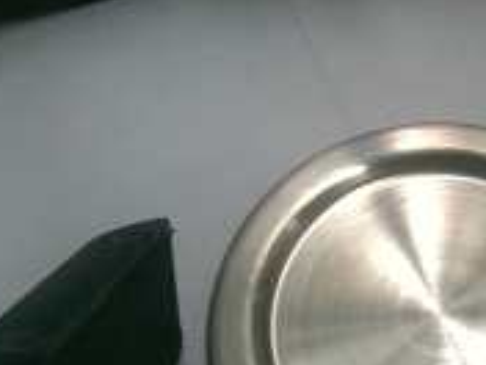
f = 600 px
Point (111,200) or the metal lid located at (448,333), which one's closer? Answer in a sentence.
Checking the metal lid located at (448,333) against point (111,200), the one with less depth is the metal lid located at (448,333).

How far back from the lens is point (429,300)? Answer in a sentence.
Along the camera's viewing axis, point (429,300) is 3.5 inches out.

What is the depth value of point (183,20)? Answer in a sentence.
In this image, the depth of point (183,20) is roughly 6.6 inches.

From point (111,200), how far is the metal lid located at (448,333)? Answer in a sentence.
The estimated distance from the metal lid located at (448,333) to point (111,200) is 3.2 inches.

